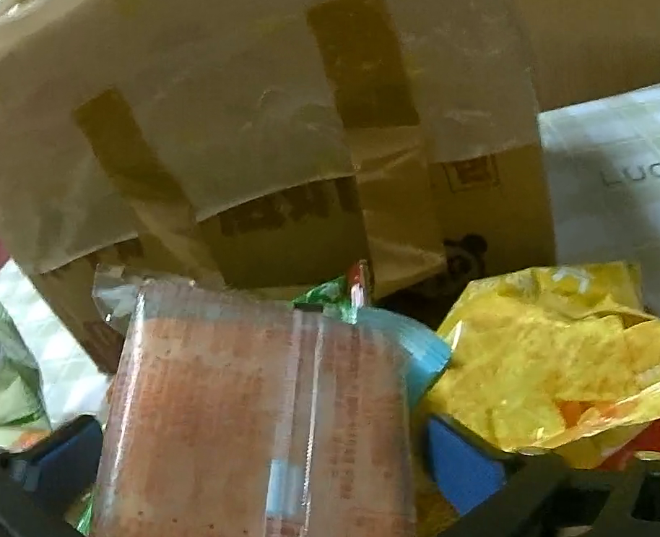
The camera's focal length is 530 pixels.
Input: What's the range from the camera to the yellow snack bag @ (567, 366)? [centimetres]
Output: 14.5
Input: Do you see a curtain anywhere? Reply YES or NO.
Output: NO
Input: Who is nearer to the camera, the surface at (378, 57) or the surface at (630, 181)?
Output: surface at (378, 57)
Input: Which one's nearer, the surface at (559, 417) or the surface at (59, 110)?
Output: surface at (559, 417)
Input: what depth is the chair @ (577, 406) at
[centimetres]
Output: no chair in view
